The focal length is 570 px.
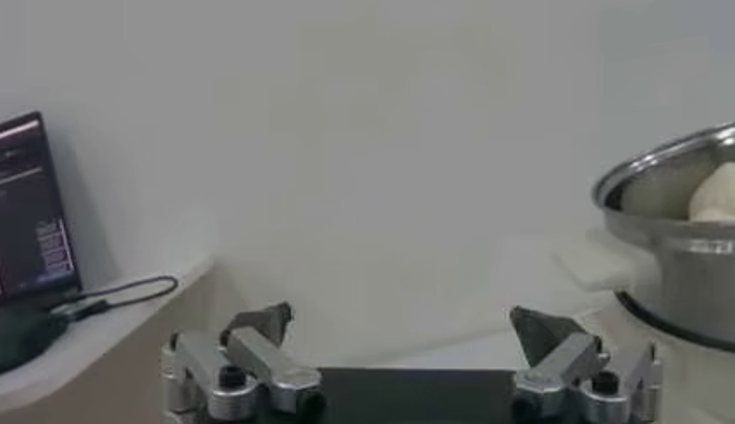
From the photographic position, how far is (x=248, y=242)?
795 millimetres

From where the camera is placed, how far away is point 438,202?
0.742 meters

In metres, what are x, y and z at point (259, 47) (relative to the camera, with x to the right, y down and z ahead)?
(-0.144, -0.219, 0.746)

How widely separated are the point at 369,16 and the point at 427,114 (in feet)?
0.482

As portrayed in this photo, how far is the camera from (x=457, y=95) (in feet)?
2.342

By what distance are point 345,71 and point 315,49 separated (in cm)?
4.9

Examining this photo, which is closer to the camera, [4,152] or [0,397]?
[0,397]

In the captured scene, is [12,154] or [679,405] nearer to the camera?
[679,405]

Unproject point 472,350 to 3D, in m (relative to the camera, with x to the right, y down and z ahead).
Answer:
(0.133, 0.174, 0.725)

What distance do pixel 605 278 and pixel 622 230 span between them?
0.129ft

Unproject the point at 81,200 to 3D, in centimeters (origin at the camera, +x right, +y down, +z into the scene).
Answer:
(-41.3, -1.7, 82.6)

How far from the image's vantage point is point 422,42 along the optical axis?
2.326ft

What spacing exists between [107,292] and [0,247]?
22.6 cm

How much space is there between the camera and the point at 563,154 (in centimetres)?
70.3

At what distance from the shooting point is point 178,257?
81.6 cm

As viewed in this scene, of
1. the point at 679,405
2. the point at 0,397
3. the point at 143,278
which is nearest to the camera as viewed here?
the point at 679,405

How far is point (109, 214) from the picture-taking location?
2.699 ft

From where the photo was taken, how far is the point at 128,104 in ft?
2.592

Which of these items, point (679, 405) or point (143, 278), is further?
point (143, 278)

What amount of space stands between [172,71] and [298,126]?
7.57 inches

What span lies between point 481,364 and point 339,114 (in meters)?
0.359

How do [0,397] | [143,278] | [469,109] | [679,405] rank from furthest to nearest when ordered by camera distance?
[143,278] > [469,109] > [0,397] > [679,405]

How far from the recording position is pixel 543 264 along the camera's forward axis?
73.1 cm
